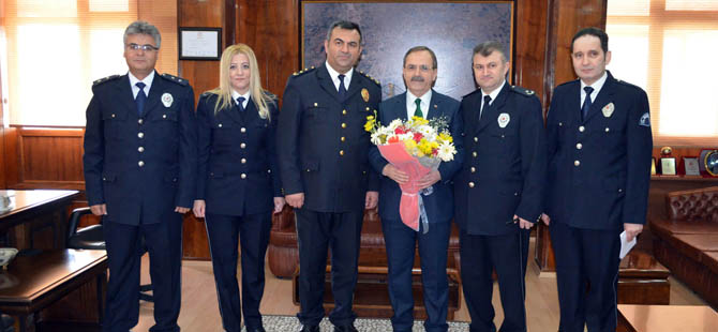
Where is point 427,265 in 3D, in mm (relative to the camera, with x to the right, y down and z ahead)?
(373, 544, 2830)

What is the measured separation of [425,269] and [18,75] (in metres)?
5.24

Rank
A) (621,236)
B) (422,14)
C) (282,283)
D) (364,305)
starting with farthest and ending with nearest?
(422,14)
(282,283)
(364,305)
(621,236)

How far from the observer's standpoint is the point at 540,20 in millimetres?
5090

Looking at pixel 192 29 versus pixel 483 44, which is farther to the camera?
pixel 192 29

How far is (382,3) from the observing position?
17.1ft

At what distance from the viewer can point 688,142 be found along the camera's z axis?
559 centimetres

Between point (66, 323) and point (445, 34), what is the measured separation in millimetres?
4113

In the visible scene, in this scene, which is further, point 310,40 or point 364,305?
point 310,40

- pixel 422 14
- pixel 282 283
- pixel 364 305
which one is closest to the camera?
pixel 364 305

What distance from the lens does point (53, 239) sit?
12.9 feet

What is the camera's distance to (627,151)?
2516 millimetres

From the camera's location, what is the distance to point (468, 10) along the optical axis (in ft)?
16.9

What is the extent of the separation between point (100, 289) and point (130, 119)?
4.54 feet

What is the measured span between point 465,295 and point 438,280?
0.18 m

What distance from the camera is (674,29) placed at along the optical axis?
5.48 metres

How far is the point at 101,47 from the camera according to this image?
5590 millimetres

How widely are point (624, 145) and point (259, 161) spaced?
190cm

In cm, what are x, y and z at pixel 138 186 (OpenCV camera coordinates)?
(-115, 11, 270)

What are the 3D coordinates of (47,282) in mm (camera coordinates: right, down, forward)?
(-1722, 643, 2854)

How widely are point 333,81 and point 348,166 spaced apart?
48 cm

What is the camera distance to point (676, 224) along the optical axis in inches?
197

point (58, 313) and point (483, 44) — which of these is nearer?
point (483, 44)
